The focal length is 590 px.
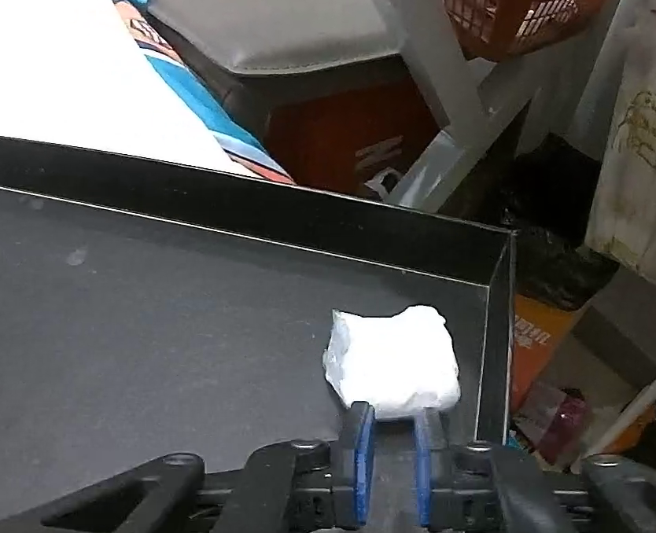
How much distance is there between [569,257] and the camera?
1.798 ft

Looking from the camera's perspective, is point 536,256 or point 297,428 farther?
point 536,256

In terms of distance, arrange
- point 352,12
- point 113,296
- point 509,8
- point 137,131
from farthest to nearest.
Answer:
point 352,12 → point 509,8 → point 137,131 → point 113,296

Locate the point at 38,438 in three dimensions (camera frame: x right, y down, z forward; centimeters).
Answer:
(-11.3, 6.4, 19.9)

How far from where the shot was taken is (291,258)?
0.853 feet

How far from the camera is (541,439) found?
75.1cm

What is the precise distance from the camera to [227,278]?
0.25m

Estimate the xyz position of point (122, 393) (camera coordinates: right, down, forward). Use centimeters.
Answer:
(-8.1, 4.8, 21.4)

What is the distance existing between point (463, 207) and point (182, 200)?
45.4cm

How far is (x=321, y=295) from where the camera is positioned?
248mm

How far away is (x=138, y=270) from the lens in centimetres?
25.2

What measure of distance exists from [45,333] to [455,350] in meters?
0.17

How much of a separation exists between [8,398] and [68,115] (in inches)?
7.47

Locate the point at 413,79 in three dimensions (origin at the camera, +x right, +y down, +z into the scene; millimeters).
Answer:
(77, -175, 521)

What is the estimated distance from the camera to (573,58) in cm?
62.1

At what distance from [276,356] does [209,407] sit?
0.03 metres

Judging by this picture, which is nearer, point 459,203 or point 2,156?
point 2,156

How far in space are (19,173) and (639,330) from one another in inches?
30.01

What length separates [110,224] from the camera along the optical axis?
269 mm

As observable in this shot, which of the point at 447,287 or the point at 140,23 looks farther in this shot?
the point at 140,23

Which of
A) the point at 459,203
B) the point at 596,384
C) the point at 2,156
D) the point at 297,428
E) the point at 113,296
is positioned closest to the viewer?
the point at 297,428

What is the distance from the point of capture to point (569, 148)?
660 millimetres

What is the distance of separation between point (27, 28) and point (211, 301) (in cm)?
33.6
